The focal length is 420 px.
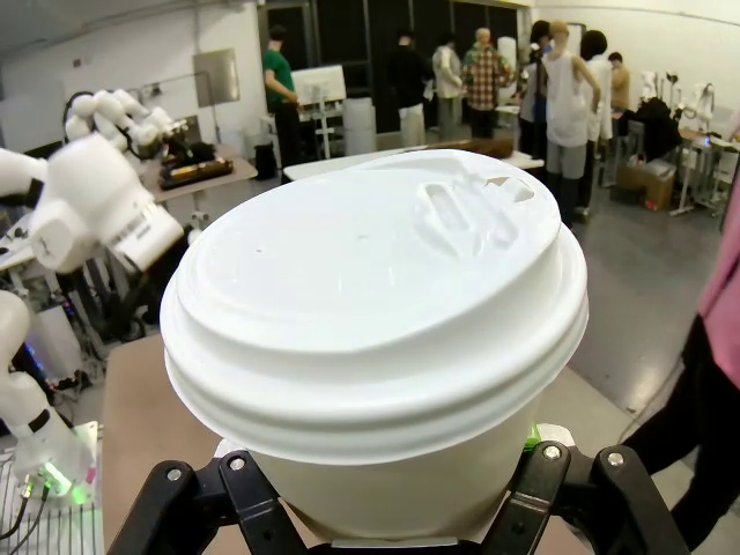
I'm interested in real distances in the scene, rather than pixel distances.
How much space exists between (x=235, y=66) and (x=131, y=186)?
19.375 feet

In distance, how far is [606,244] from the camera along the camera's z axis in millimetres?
2936

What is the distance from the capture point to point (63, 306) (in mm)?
1885

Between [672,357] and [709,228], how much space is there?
2314 millimetres

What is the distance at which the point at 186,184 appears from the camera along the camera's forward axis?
191.1 centimetres

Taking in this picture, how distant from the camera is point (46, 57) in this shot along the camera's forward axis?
3.839 meters

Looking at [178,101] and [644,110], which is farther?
[178,101]

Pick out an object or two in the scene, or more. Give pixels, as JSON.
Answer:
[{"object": "plain white tapered paper cup", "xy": [382, 463]}, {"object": "white plastic sip lid", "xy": [370, 279]}]

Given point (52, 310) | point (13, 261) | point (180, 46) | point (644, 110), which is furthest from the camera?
point (180, 46)

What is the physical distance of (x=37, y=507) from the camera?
574 mm

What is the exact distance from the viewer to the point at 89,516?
0.616 m

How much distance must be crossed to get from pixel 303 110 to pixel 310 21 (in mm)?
1826

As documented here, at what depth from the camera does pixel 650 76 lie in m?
3.427

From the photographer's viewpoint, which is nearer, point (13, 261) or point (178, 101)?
point (13, 261)

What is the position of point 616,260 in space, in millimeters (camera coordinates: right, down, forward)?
(1798, -188, 2712)

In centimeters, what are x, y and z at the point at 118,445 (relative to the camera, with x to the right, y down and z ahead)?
(-43.8, 27.7, 60.3)

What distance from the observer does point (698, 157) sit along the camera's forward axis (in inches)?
128.28

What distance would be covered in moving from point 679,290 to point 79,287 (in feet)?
11.823
